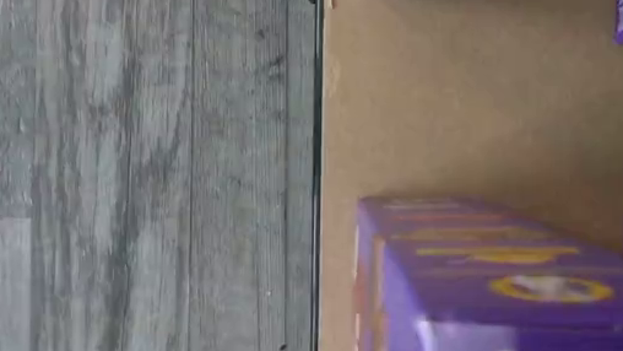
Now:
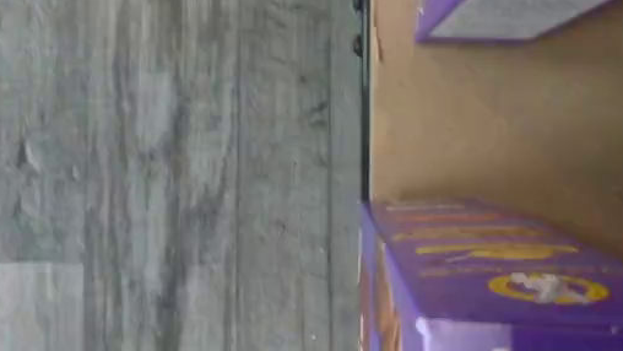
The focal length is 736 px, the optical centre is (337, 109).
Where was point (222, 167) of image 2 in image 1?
[176, 122]
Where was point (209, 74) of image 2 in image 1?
[162, 26]
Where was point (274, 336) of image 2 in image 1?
[228, 294]
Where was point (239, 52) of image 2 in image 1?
[194, 3]
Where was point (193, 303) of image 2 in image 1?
[145, 260]
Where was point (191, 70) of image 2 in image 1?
[144, 22]
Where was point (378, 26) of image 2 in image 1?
out of view
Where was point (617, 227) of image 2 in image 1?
[572, 178]
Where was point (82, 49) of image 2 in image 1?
out of view
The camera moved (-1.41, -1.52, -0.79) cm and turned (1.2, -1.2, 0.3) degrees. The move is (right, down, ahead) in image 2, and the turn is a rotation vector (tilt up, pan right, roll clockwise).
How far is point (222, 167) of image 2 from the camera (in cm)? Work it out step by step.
In image 1: (176, 122)
Lens distortion: small
Without the rotation = (176, 122) rotated by (-1.2, 1.2, -0.3) degrees = (192, 138)
Disparity in x = 192 - 222 = -30 px
Pixels from centre = 192 - 337 = -145 px
Depth = (focal length × move right - pixels from centre × move ahead) / disparity = (736 × (-1.41) - (-145) × (-0.79)) / (-30) = (-1037.76 - 114.55) / (-30) = -1152.31 / (-30) = 38.4 cm
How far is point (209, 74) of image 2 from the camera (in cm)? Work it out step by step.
In image 1: (162, 26)
Lens distortion: small
Without the rotation = (162, 26) rotated by (-1.2, 1.2, -0.3) degrees = (178, 43)
Disparity in x = 178 - 209 = -31 px
Pixels from centre = 178 - 337 = -159 px
Depth = (focal length × move right - pixels from centre × move ahead) / disparity = (736 × (-1.41) - (-159) × (-0.79)) / (-31) = (-1037.76 - 125.61) / (-31) = -1163.37 / (-31) = 37.5 cm
